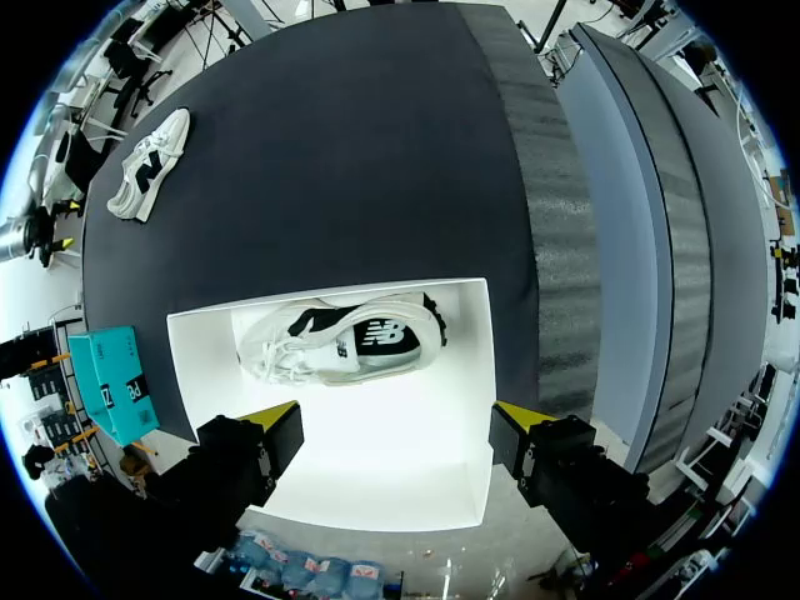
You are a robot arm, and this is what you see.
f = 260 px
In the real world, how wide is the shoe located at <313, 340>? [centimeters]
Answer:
~8.8 centimeters
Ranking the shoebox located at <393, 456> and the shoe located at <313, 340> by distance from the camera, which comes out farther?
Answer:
The shoebox
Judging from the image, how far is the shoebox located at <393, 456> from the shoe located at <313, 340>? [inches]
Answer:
~9.4 inches
